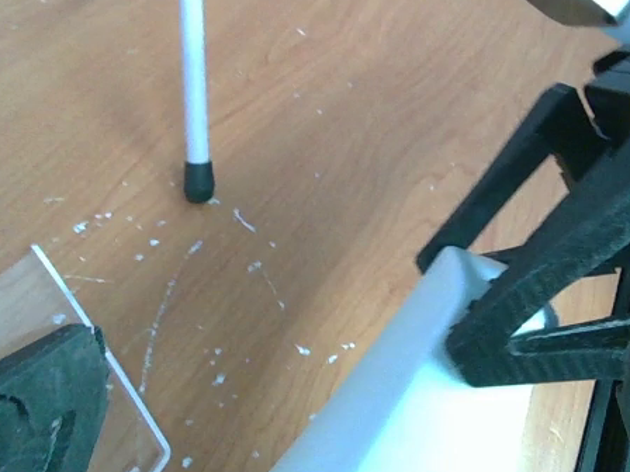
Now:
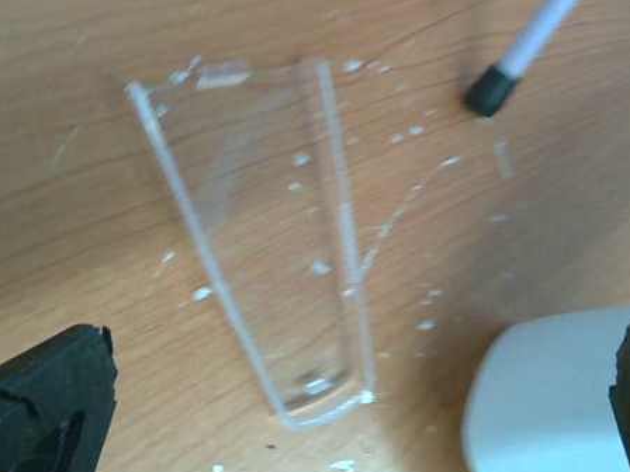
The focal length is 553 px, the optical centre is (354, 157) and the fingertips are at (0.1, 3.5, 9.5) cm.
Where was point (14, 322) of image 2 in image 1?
out of view
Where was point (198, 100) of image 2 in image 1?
out of view
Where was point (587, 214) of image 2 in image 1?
[339, 218]
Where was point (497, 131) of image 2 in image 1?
[228, 202]
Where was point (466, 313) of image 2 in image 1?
[253, 352]
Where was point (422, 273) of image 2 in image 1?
[200, 343]
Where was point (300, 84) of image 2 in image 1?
[35, 268]
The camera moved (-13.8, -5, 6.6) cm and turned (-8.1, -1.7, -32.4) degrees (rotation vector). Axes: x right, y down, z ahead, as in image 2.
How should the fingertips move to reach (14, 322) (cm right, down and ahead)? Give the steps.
Match in image 1: out of view, so can't triangulate
Depth by eye ≈ 17.3 cm
Right of the camera ≈ -10.8 cm
Down from the camera ≈ 5.2 cm
Offset = (right, down, depth) - fingertips = (-10.8, 5.2, 17.3) - (0.1, 3.5, 9.5) = (-10.9, 1.7, 7.8) cm
Is that point where the fingertips would close? no
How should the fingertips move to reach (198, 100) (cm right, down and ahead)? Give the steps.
Match in image 1: out of view, so can't triangulate
Depth by eye ≈ 22.1 cm
Right of the camera = (x - centre x) * depth / focal length = (198 - 354) * 22.1 / 553 = -6.2 cm
Down from the camera = (y - centre y) * depth / focal length = (100 - 157) * 22.1 / 553 = -2.3 cm
Offset = (right, down, depth) - fingertips = (-6.2, -2.3, 22.1) - (0.1, 3.5, 9.5) = (-6.3, -5.8, 12.6) cm
Is that point where the fingertips would close? no
